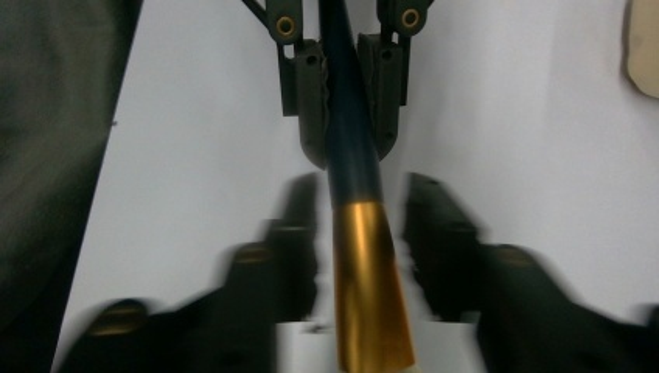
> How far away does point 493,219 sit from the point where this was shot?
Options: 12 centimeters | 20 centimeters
20 centimeters
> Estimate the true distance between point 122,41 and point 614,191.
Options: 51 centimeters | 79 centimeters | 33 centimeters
33 centimeters
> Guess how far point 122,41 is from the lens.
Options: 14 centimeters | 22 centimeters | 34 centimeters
22 centimeters
